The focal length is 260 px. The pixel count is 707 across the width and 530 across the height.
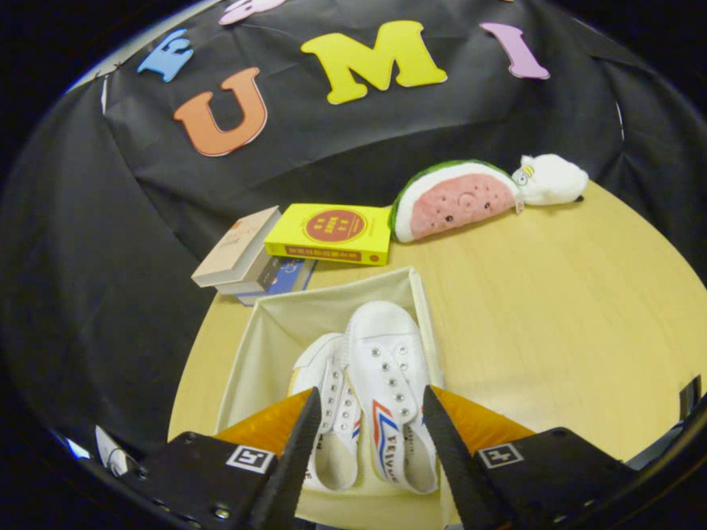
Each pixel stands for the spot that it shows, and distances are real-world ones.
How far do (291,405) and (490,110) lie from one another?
2.860 ft

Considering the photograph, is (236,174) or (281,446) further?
(236,174)

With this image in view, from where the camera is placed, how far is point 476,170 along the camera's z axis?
44.5cm

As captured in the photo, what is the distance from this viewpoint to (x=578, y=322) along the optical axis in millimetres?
249

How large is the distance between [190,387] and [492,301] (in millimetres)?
636

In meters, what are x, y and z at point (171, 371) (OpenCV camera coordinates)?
(-0.677, 0.424, 0.677)

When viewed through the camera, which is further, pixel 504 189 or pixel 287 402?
pixel 504 189

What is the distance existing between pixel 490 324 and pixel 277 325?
0.955 ft

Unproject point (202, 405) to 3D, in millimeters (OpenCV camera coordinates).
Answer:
(-316, 314, 374)

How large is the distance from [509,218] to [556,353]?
373mm

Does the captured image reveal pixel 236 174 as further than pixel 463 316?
Yes

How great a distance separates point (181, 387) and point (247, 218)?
1.837 ft

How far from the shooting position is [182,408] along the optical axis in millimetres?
379

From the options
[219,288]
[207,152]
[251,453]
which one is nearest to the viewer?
[251,453]

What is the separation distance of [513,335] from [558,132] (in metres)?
0.824

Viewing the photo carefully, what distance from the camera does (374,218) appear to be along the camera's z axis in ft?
1.837

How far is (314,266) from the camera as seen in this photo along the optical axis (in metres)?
0.583

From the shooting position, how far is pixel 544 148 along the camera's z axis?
1.937 feet

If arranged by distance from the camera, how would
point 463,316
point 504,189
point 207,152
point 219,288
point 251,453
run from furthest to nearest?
point 207,152
point 219,288
point 504,189
point 463,316
point 251,453

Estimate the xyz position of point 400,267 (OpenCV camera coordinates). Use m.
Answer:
(0.091, 0.004, 0.495)

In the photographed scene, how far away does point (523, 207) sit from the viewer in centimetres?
48.6

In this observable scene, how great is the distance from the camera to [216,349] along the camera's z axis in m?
0.495

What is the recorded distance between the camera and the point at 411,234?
514mm
